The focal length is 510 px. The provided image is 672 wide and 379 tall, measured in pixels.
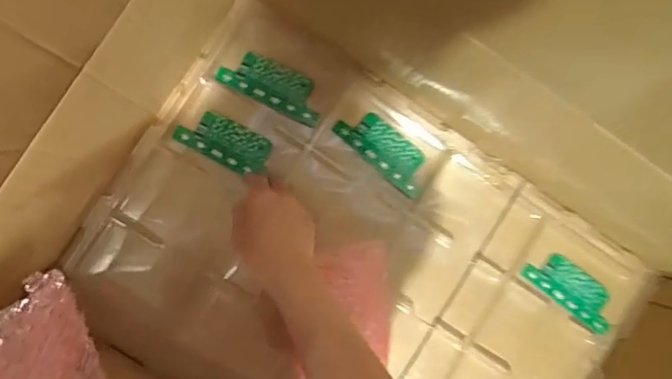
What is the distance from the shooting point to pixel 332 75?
744mm

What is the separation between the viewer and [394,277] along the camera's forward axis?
25.18 inches

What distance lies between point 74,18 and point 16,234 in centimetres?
23.4

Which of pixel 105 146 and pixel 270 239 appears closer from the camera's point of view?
pixel 270 239

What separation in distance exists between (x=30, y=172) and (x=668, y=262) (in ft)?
2.37

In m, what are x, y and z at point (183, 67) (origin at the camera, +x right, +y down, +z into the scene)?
(-0.183, -0.147, 0.611)

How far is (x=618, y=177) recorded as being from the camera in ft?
2.18

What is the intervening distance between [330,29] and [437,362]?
0.44m

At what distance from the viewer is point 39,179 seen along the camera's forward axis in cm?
44.8

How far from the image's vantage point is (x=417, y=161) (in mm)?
646

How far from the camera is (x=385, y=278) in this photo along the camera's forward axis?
24.48 inches

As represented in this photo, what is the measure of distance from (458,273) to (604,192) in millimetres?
224

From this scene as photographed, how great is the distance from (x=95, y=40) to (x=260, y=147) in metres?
0.27

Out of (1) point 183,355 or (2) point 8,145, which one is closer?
(2) point 8,145

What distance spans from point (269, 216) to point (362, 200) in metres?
0.21

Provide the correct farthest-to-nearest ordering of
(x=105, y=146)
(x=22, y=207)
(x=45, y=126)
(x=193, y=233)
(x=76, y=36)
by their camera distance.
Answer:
1. (x=193, y=233)
2. (x=105, y=146)
3. (x=22, y=207)
4. (x=45, y=126)
5. (x=76, y=36)

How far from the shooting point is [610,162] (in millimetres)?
682

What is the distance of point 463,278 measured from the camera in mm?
671

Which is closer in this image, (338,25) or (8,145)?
(8,145)

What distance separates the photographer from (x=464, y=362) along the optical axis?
0.67 meters

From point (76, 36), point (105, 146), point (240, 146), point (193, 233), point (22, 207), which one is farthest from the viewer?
point (193, 233)

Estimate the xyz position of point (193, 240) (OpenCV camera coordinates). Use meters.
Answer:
(-0.279, 0.099, 0.992)

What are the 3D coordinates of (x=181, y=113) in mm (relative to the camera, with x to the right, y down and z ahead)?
(-190, -94, 628)
